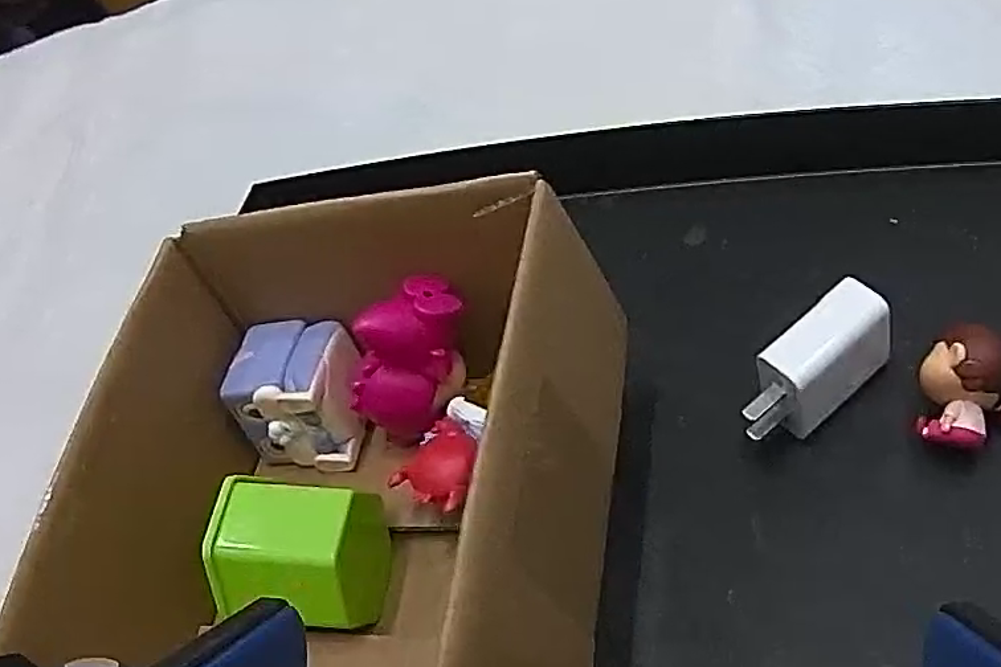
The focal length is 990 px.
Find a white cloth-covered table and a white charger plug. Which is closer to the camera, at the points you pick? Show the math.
White cloth-covered table: pixel (715, 0), depth: about 50.5 cm
White charger plug: pixel (829, 355), depth: about 31.8 cm
Comparison: 31.8 < 50.5
Closer to the camera: white charger plug
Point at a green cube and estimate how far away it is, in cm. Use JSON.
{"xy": [301, 555], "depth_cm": 29.4}
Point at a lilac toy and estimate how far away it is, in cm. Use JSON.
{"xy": [287, 381], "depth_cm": 33.9}
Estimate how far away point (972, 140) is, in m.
0.388
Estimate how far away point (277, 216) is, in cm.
32.3
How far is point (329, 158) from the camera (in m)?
0.504
